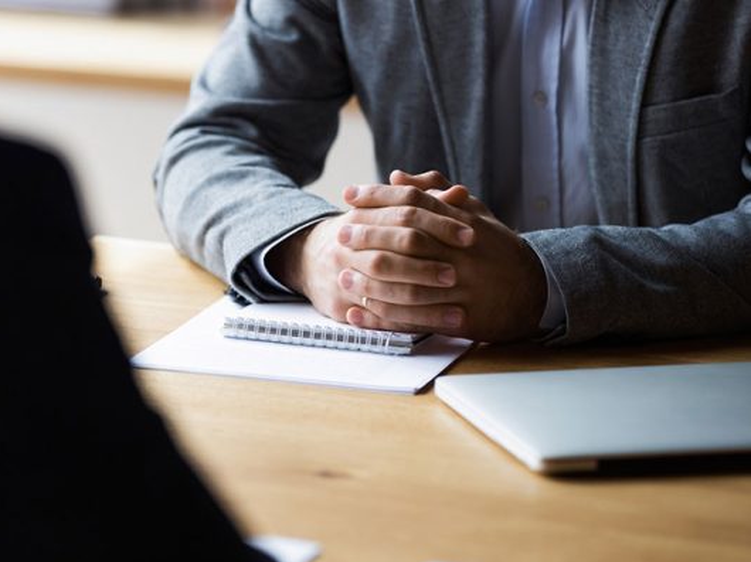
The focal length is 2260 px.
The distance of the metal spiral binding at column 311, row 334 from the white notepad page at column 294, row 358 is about 0.03 meters.
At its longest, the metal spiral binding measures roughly 0.11 meters.
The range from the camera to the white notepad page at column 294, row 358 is 1.32 meters.
